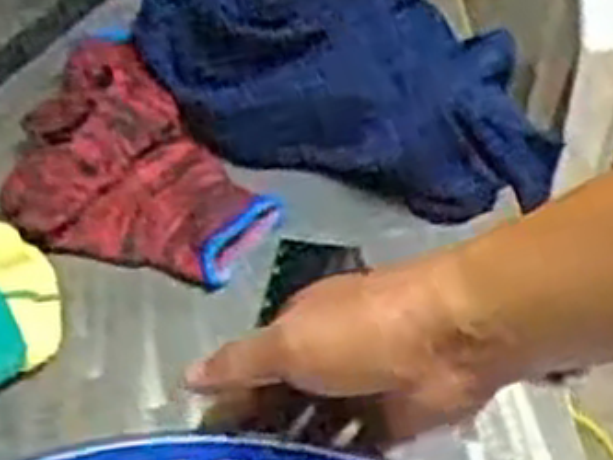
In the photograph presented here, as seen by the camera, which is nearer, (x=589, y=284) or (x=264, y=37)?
(x=589, y=284)

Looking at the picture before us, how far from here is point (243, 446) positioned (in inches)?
25.18

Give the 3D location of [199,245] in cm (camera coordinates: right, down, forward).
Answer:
(-5.9, 0.9, 80.6)

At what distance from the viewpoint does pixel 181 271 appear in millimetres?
804

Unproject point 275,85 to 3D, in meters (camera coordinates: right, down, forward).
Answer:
(-0.019, -0.088, 0.869)

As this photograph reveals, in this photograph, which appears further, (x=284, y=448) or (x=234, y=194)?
(x=234, y=194)

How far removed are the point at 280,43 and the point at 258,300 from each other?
166mm

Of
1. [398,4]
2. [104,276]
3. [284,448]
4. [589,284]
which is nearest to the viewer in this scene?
[589,284]

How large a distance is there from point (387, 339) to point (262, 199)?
27.4 centimetres

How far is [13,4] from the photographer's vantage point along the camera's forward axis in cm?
101.5

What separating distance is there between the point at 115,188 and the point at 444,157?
0.19m

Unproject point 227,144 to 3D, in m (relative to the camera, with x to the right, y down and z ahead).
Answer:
(-0.048, -0.052, 0.877)

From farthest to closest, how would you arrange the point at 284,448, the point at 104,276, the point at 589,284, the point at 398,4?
the point at 398,4 → the point at 104,276 → the point at 284,448 → the point at 589,284

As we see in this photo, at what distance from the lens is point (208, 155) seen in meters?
0.86

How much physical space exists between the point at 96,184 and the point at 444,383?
0.978 feet

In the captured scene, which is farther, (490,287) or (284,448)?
(284,448)

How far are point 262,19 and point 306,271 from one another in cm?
16.3

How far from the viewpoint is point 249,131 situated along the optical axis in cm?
87.4

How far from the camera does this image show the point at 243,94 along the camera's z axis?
87.1 cm

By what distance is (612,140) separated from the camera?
1.78 meters

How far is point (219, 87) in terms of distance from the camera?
0.87 m

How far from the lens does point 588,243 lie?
544 mm

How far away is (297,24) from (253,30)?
0.03m
